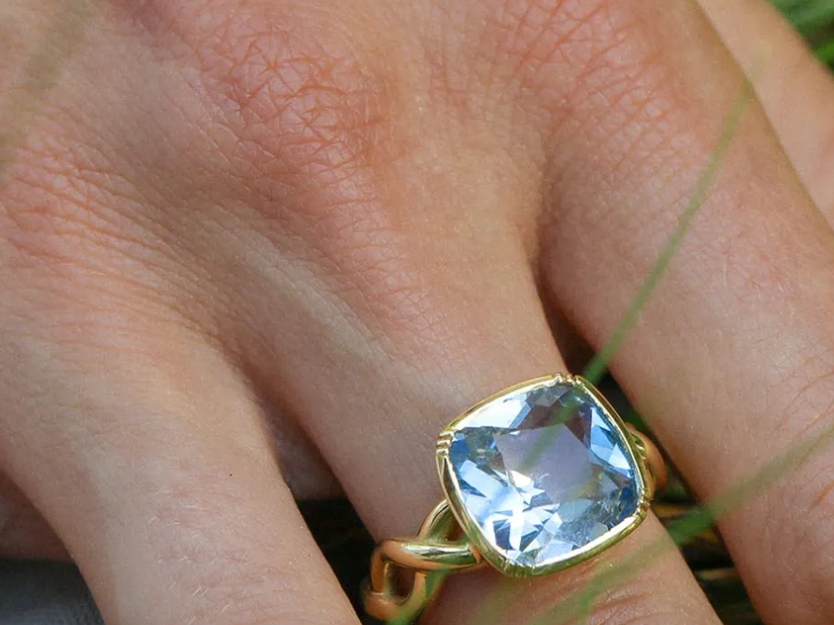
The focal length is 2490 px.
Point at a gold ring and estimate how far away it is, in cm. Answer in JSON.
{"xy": [521, 493], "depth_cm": 16.5}
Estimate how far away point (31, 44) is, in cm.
17.8
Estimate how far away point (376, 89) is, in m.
0.176
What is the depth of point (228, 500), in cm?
17.0
